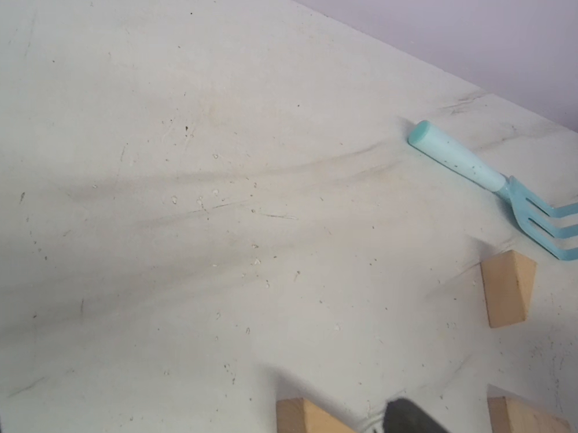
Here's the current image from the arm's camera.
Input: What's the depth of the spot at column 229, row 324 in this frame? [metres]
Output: approximately 0.25 metres
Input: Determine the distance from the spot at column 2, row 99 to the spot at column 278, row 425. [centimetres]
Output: approximately 26 centimetres
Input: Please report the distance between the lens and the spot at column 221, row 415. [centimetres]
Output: approximately 22 centimetres
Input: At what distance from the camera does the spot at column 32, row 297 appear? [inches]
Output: approximately 7 inches
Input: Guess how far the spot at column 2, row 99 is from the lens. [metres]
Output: approximately 0.22 metres
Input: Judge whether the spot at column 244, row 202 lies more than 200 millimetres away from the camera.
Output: yes
